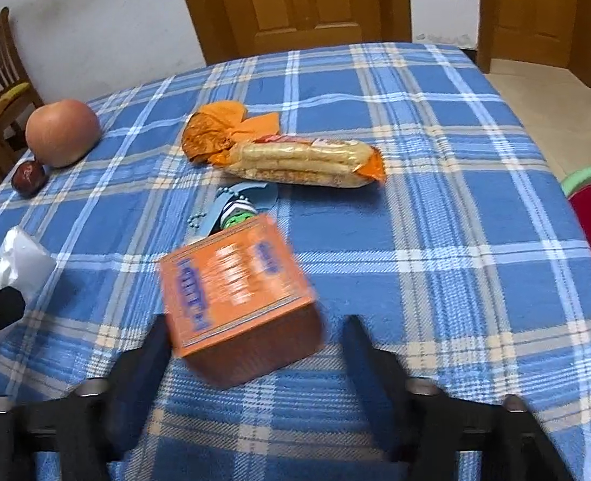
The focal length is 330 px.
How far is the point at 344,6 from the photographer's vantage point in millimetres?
1336

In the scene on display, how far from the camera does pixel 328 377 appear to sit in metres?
0.13

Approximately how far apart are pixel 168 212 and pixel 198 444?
13.7 centimetres

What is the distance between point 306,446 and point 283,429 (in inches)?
0.46

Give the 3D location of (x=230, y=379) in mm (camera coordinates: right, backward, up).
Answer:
(-24, -119, -54)

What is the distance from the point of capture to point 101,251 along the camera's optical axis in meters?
0.19

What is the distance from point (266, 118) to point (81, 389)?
0.656ft

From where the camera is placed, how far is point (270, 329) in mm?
103

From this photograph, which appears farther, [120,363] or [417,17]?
[417,17]

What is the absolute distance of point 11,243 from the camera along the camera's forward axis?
0.12 meters

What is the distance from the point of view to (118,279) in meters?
0.17

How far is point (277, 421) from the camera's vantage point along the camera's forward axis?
0.12m

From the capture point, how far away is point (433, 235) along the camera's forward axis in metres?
0.16

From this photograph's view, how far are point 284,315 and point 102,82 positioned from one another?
1845 mm

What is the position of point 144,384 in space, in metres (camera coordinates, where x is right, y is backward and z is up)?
(-0.039, -0.076, -0.038)

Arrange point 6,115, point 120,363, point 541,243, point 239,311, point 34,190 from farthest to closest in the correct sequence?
point 6,115, point 34,190, point 541,243, point 239,311, point 120,363

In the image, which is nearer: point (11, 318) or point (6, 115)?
point (11, 318)
